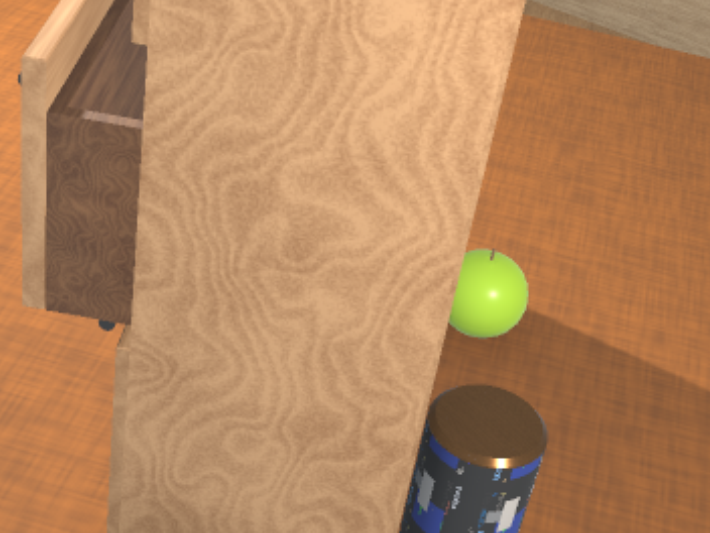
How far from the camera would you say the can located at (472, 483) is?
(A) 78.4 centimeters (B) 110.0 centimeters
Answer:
(A)
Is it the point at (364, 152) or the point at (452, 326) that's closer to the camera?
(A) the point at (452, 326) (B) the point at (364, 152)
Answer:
(B)
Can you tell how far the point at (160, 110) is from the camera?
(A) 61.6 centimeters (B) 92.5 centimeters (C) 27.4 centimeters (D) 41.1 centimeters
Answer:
(A)
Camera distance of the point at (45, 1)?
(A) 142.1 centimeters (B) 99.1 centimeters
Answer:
(A)
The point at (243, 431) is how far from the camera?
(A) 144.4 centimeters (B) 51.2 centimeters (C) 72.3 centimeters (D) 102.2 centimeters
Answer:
(C)
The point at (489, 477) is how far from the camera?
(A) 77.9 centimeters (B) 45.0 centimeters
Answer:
(A)
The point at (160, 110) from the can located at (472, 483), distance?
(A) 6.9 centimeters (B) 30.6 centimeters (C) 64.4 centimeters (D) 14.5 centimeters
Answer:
(B)
